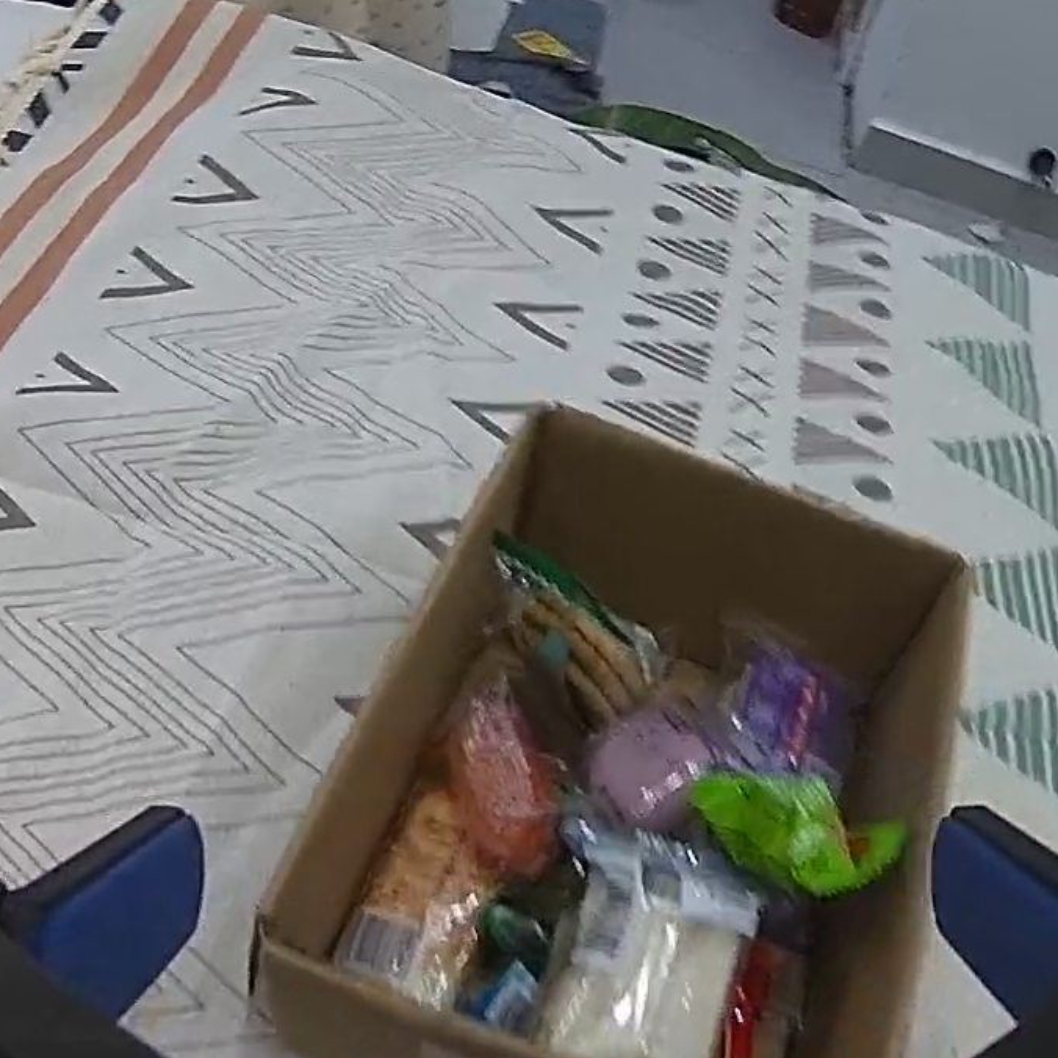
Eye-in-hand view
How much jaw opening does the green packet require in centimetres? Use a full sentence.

Edge to edge, the green packet spans 3.3 cm.

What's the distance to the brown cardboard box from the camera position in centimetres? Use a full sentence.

The brown cardboard box appears at a camera distance of 33.7 cm.

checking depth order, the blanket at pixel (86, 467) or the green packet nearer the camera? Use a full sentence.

Of the blanket and the green packet, the one in front from the camera's view is the green packet.

